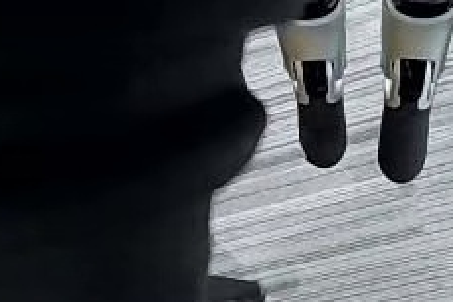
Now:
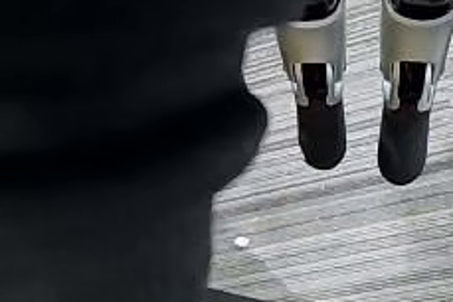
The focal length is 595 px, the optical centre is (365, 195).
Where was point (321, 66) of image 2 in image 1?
on the gripper
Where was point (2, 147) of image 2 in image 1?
on the gripper
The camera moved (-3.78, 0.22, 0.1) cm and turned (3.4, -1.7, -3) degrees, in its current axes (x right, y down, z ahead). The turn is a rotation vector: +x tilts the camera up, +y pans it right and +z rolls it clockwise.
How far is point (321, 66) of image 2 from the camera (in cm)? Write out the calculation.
In image 1: it moves with the camera, so can't triangulate
Depth ≈ 13.7 cm
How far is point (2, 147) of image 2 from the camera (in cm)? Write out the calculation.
In image 1: it moves with the camera, so can't triangulate
Depth ≈ 4.3 cm
